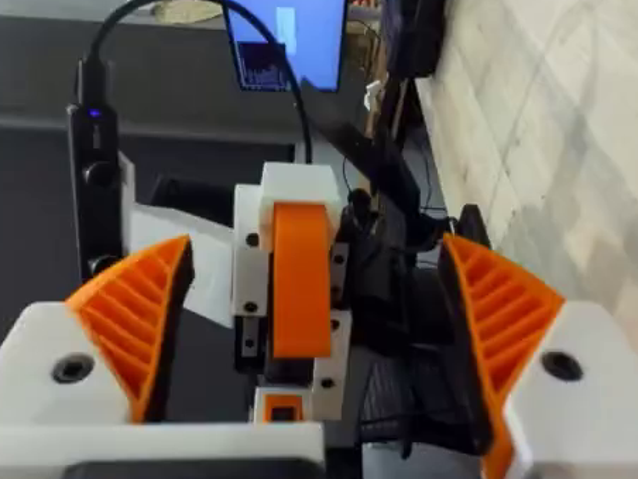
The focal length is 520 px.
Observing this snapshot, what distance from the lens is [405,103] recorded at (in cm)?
112.0

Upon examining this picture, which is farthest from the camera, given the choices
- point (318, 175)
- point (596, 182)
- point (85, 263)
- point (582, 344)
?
point (85, 263)

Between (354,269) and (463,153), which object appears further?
(463,153)

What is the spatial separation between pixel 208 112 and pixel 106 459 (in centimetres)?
347.9

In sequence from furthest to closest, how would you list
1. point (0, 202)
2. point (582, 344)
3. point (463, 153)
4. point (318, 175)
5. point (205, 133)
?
1. point (205, 133)
2. point (0, 202)
3. point (463, 153)
4. point (318, 175)
5. point (582, 344)

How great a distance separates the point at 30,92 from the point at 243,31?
253.3 cm

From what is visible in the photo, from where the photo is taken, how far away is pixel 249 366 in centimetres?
30.9

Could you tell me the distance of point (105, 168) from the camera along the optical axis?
0.318 metres

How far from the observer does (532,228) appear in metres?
0.366

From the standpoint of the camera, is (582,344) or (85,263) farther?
(85,263)

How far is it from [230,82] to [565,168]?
3171 mm

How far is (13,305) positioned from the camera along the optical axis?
2412 mm

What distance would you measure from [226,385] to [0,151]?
2212 millimetres

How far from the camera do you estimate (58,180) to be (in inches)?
121.82

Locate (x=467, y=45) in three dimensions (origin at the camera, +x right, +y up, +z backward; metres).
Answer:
(0.153, 0.200, -0.532)

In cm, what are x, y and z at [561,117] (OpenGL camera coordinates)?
(15.4, 7.8, -33.2)

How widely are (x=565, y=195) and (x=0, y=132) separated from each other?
12.707 feet

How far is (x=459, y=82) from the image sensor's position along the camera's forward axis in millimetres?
560

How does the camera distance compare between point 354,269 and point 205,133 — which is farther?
point 205,133

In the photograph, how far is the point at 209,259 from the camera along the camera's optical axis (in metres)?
0.302

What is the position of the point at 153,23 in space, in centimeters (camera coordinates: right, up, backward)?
(-98.9, 128.9, -301.0)

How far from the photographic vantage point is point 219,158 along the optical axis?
354.7 cm

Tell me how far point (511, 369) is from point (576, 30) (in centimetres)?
28.9
